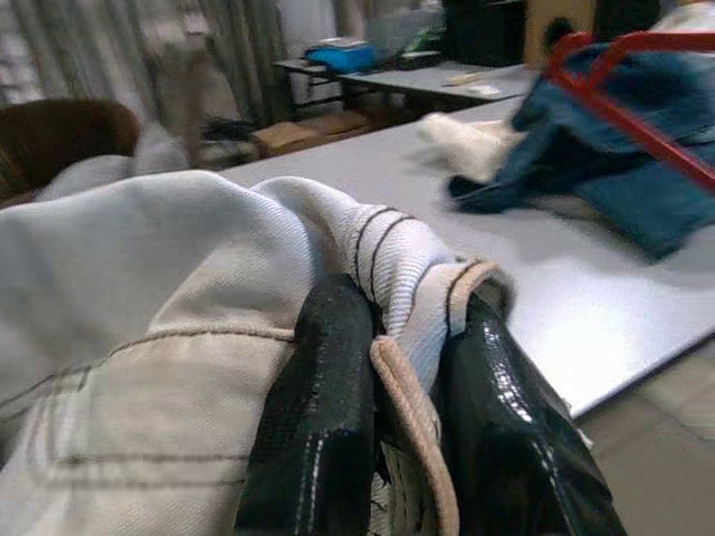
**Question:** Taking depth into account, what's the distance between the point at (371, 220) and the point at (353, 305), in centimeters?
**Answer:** Roughly 2.5 cm.

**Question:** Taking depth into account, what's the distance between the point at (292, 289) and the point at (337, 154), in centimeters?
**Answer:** Roughly 73.0 cm.

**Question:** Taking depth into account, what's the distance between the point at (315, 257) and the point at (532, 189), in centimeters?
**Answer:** Roughly 44.6 cm.

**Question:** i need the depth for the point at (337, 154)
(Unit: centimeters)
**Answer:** Somewhere near 80.2 cm.

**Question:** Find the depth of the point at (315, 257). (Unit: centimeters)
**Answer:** I'd estimate 10.3 cm.

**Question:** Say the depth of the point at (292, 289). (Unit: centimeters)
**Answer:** It's about 10.3 cm away.

